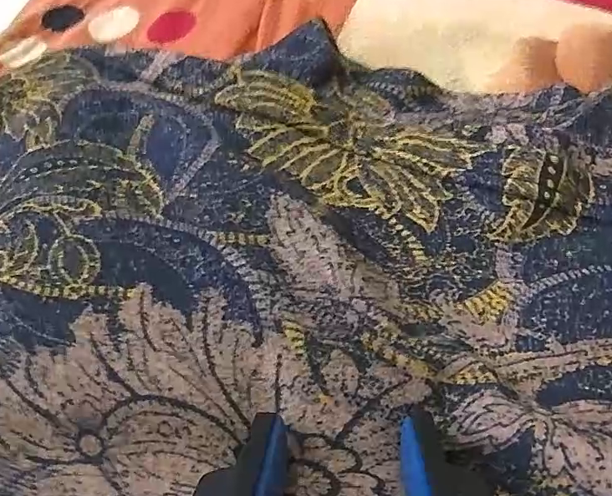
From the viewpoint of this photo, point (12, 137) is 18.8 centimetres away.
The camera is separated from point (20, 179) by 17.4 centimetres.
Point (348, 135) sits 18.2 centimetres from the camera.
